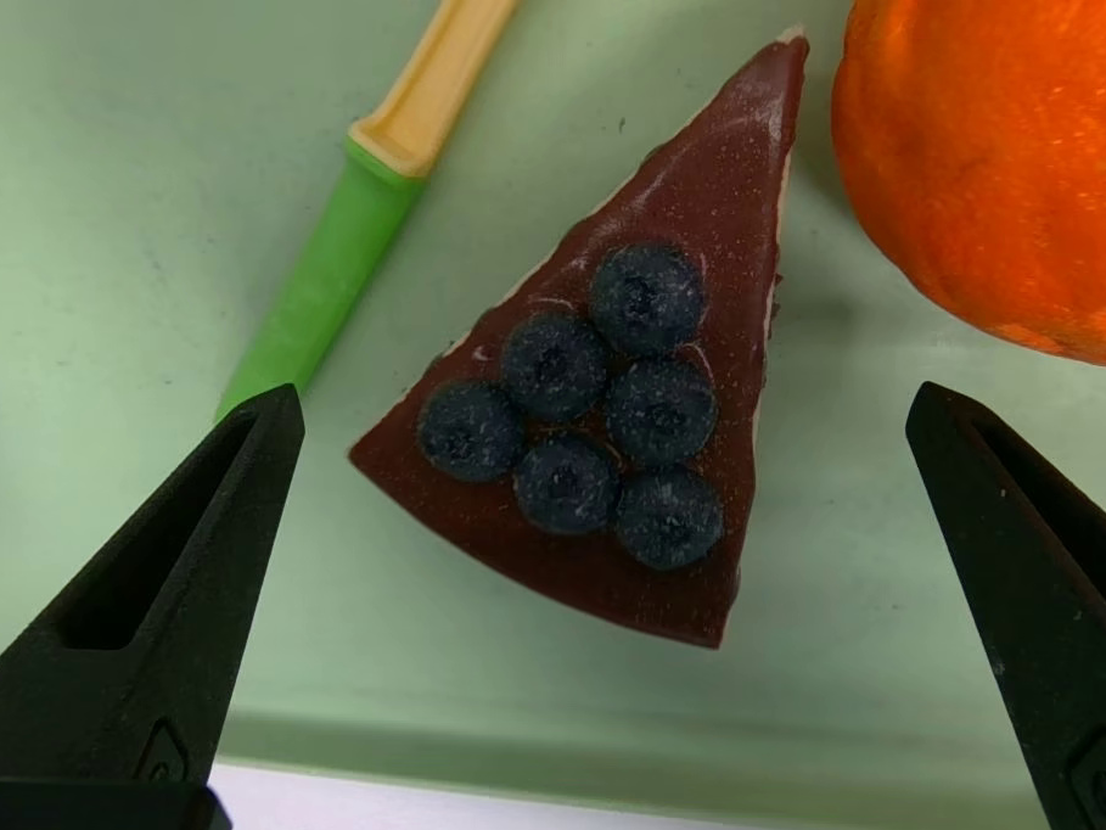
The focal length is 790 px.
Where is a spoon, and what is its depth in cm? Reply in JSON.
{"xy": [335, 257], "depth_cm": 15.6}
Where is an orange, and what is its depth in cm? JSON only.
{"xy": [1076, 170], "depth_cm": 7.5}
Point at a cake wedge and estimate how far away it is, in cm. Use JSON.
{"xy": [613, 426], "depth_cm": 11.4}
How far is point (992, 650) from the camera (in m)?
0.095
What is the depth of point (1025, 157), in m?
0.077
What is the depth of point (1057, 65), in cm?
7.3
